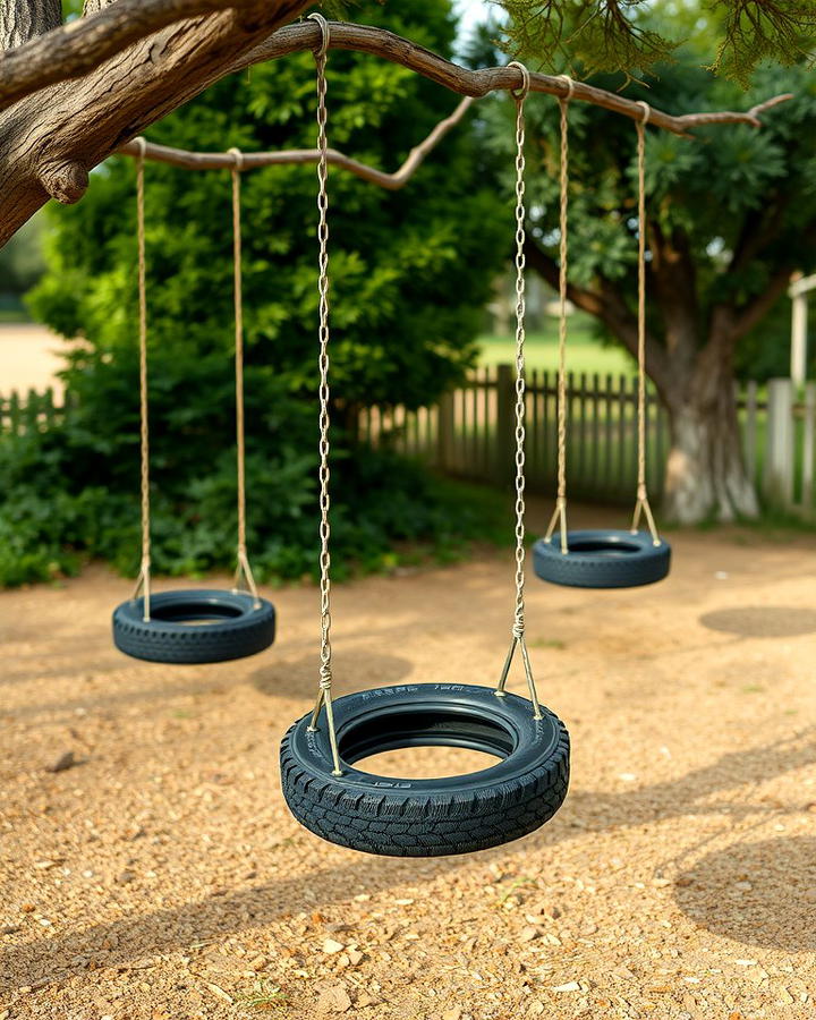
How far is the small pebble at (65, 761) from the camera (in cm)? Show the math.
Endpoints: (45, 771), (78, 756)
Physical size ~ 16.7 cm
Size in pixels = sqrt((78 - 45)**2 + (771 - 756)**2) = 36 px
Focal length ~ 1210 px
Depth = focal length * physical size / size in pixels = 1210 * 16.7 / 36 = 561.3 cm
